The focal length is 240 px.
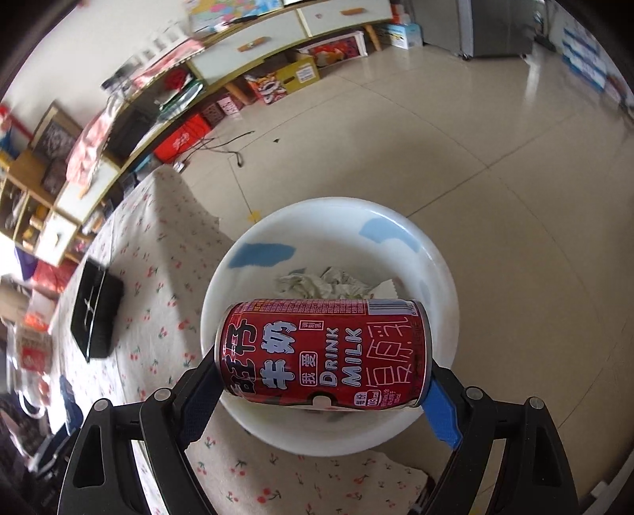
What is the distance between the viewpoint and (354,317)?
9.4 cm

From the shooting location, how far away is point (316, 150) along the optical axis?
643 millimetres

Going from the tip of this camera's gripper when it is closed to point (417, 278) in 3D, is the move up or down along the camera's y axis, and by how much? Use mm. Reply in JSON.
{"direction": "up", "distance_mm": 37}

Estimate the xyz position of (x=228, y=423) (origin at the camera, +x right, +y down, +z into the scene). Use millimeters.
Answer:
(-65, 105, 146)

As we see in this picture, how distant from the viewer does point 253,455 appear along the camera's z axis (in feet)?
0.454

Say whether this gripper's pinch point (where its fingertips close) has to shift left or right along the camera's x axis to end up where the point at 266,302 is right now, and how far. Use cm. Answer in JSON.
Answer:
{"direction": "left", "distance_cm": 2.4}

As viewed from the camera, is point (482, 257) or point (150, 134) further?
point (150, 134)

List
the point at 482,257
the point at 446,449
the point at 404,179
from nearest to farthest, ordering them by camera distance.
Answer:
the point at 446,449 → the point at 482,257 → the point at 404,179

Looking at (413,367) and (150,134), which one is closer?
(413,367)

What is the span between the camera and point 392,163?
554mm

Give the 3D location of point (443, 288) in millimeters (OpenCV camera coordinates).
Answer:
(80, 6, 141)

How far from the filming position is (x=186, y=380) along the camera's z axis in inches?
3.04

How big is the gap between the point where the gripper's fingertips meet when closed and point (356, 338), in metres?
0.046

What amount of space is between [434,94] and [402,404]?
0.963 metres

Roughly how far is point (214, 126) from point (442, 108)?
0.978m

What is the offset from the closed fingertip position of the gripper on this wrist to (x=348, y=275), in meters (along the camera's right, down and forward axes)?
(0.031, -0.041, 0.136)

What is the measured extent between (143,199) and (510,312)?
0.671m

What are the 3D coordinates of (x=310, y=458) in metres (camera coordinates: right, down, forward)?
(-0.008, 0.187, 0.204)

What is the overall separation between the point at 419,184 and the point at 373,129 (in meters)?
0.251

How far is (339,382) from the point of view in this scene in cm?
8.4

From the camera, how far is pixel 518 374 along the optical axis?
0.326 m

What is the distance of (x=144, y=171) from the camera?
33.90 inches

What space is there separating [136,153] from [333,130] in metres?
0.863

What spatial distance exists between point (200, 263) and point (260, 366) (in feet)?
0.759

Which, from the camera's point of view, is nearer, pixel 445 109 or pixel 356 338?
pixel 356 338

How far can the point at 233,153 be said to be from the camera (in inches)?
30.28

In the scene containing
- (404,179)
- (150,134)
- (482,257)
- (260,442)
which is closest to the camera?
(260,442)
